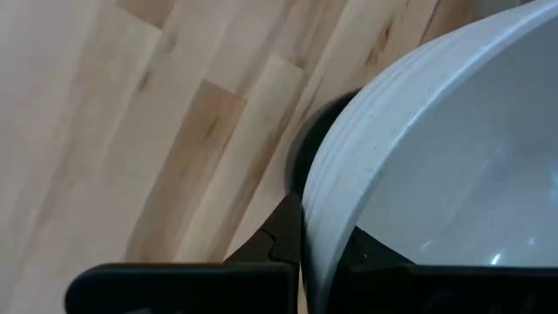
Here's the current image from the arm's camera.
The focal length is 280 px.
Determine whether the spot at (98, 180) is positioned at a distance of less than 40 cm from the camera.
Yes.

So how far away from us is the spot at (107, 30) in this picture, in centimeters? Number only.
21.7

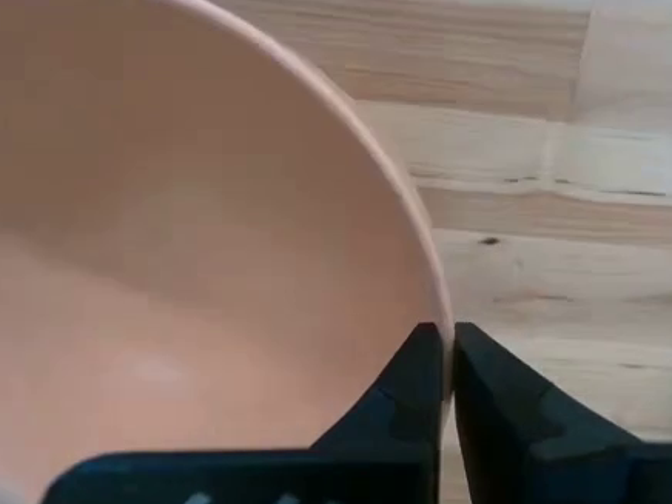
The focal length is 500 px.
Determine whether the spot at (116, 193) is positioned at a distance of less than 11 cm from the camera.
No.

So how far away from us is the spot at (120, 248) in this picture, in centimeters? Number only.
15.2

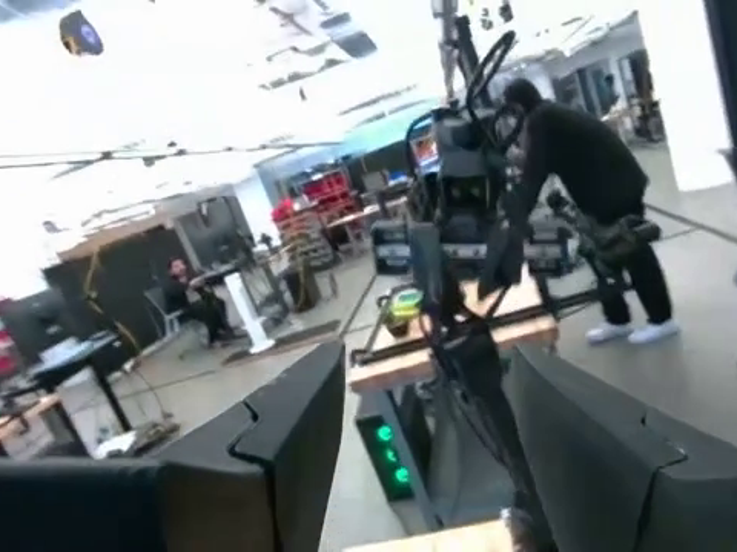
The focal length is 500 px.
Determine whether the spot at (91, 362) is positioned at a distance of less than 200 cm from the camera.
No.

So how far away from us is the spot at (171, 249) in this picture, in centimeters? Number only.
558.3

